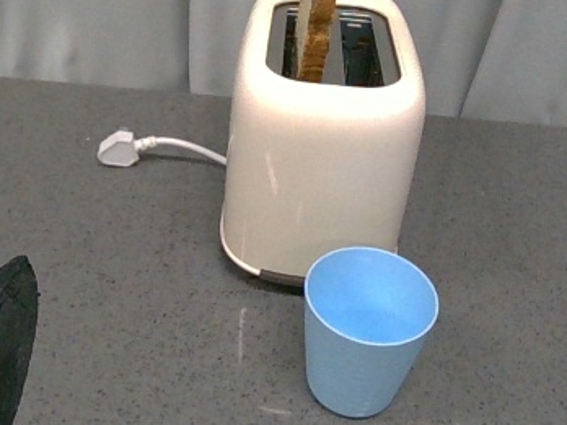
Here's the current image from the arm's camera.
Depth of the spot at (245,178) from the viewer?
45.3 cm
Please tell me whether the spot at (515,134) or the spot at (139,315) is farther from the camera.
the spot at (515,134)
Would you say the spot at (237,232) sits under 100 cm away from the camera? (yes/no)
yes
Report the point-to-point distance between the spot at (365,142) and the spot at (515,134).
37.6 cm
